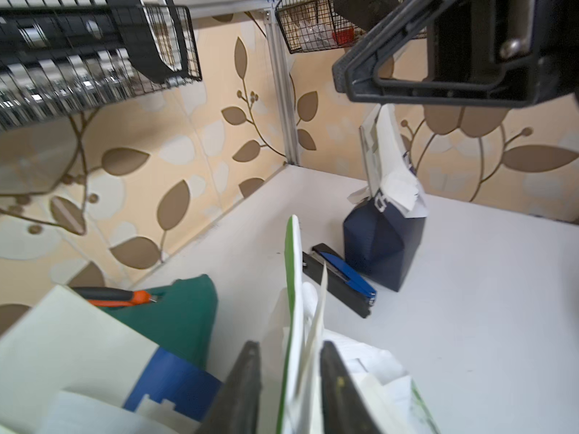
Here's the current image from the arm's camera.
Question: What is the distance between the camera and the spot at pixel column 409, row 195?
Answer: 12.6 in

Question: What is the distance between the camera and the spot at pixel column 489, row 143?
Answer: 20.6 in

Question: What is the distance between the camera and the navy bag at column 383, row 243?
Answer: 13.6 in

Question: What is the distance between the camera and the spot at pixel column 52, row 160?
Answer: 15.3 in

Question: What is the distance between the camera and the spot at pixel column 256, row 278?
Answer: 18.6 in

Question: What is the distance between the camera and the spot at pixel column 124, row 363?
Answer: 6.5 in

